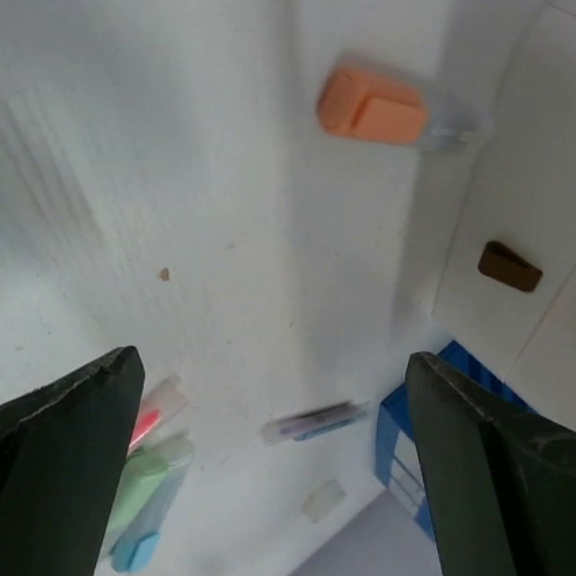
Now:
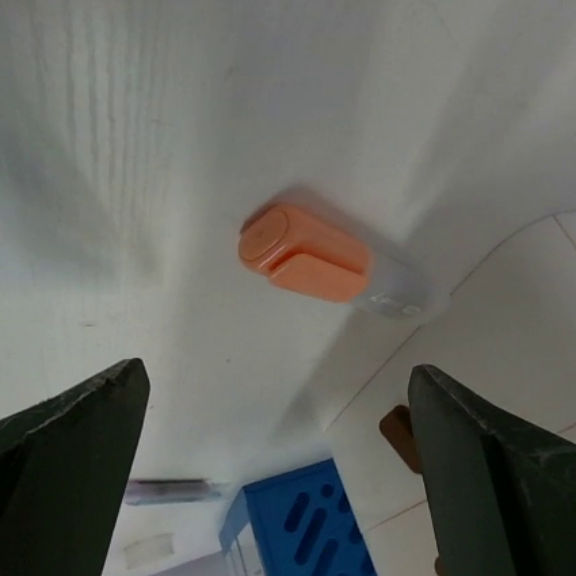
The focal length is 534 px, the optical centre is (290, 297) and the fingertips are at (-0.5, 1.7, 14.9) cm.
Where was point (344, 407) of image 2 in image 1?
[440, 279]
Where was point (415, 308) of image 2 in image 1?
[469, 133]
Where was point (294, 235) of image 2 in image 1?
[360, 88]
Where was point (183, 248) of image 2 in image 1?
[281, 143]
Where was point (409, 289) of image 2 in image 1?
[458, 115]
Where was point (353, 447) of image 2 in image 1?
[464, 310]
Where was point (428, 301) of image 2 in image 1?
[477, 123]
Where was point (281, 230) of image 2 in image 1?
[350, 90]
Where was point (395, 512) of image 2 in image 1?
[526, 342]
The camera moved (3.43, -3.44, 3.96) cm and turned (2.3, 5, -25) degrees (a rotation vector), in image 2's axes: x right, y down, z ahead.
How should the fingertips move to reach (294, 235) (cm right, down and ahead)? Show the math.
Same point in image 1: (360, 88)
Lens distortion: small
Corrected for the turn = (360, 88) rotated by (-2.3, -5, 25) degrees = (389, 152)
Shift in x = 389 - 294 = 95 px
Pixels from centre = 389 - 290 = 99 px
Depth = (focal length · move right - pixels from centre · move ahead) / shift = (534 · 3.43 - 99 · 3.96) / 95 = (1831.62 - 392.04) / 95 = 1439.58 / 95 = 15.2 cm
Right of the camera = (x - centre x) · depth / focal length = (294 - 290) · 15.2 / 534 = 0.1 cm
Down from the camera = (y - centre y) · depth / focal length = (235 - 297) · 15.2 / 534 = -1.8 cm
From the fingertips = (right, down, depth) - fingertips = (0.1, -1.8, 15.2) - (-0.5, 1.7, 14.9) = (0.6, -3.5, 0.3) cm
Between the fingers? no
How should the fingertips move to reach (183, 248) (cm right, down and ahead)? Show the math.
Same point in image 1: (281, 143)
Lens distortion: small
Corrected for the turn = (281, 143) rotated by (-2.3, -5, 25) degrees = (297, 166)
Shift in x = 297 - 183 = 114 px
Pixels from centre = 297 - 290 = 7 px
Depth = (focal length · move right - pixels from centre · move ahead) / shift = (534 · 3.43 - 7 · 3.96) / 114 = (1831.62 - 27.72) / 114 = 1803.9 / 114 = 15.8 cm
Right of the camera = (x - centre x) · depth / focal length = (183 - 290) · 15.8 / 534 = -3.2 cm
Down from the camera = (y - centre y) · depth / focal length = (248 - 297) · 15.8 / 534 = -1.4 cm
From the fingertips = (right, down, depth) - fingertips = (-3.2, -1.4, 15.8) - (-0.5, 1.7, 14.9) = (-2.7, -3.1, 0.9) cm
Between the fingers? no
